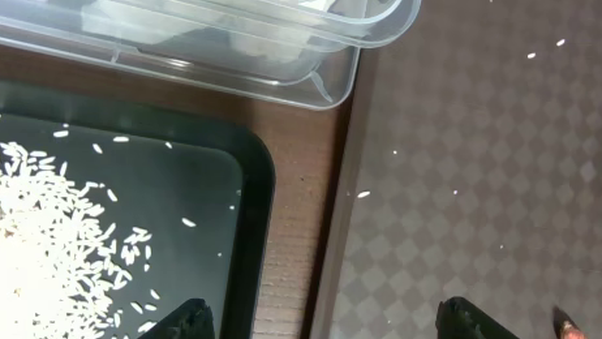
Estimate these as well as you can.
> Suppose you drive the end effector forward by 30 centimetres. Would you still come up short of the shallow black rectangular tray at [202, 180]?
no
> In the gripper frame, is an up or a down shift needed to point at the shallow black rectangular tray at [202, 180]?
You'd move down.
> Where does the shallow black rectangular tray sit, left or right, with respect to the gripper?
Pretty sure it's left.
